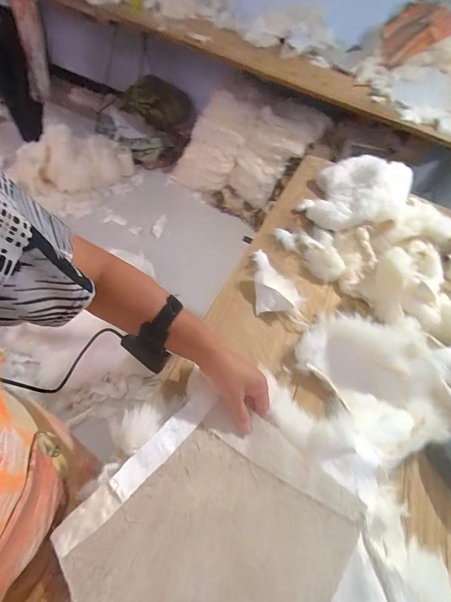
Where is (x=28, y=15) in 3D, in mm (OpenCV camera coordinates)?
(-1287, -1860, 1944)

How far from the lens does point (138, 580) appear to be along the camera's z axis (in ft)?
1.034

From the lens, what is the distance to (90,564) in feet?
1.033

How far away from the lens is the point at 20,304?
0.232m

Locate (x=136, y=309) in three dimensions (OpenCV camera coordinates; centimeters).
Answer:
(-11.5, 1.1, 38.7)

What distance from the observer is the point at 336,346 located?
1.642 ft

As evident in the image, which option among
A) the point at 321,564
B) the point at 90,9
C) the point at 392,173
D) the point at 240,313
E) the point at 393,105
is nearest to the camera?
the point at 321,564

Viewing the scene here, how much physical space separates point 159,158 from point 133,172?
295 mm

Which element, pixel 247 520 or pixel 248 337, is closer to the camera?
pixel 247 520

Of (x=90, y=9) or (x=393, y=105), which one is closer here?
(x=393, y=105)

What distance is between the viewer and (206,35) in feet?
5.600

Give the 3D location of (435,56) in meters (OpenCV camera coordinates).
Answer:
(1.086, -1.262, 1.539)

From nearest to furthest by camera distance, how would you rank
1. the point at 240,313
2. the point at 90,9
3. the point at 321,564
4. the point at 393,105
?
the point at 321,564 < the point at 240,313 < the point at 393,105 < the point at 90,9

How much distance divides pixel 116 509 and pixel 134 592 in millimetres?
78

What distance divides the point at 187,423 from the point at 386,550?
283 mm

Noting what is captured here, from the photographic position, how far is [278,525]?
0.362 meters

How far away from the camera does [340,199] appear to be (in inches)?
30.16

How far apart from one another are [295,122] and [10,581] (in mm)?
2157

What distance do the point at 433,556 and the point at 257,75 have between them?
76.19 inches

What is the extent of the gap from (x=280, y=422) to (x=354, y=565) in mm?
173

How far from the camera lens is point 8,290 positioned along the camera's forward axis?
0.217 m

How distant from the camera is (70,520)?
0.328 meters

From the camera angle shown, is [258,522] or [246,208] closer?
[258,522]
